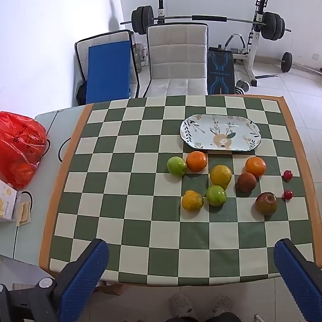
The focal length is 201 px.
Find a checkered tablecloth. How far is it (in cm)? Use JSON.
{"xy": [136, 220], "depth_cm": 53.5}
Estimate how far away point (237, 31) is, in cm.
179.9
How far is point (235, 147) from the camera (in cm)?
63.8
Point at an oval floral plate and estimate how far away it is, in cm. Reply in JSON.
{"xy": [220, 131], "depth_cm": 67.0}
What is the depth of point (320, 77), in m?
2.19
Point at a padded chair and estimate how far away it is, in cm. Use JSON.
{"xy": [177, 57], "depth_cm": 116.0}
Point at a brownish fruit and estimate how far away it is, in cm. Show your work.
Position in the image: (246, 182)
Edge pixels: (241, 192), (251, 173)
Span in the image = √((251 - 241)² + (192 - 173)²) = 21 px
Physical span ≈ 6.1 cm
Distance from the camera = focal length · physical span / span in the image = 201 · 6.1 / 21 = 58.4 cm
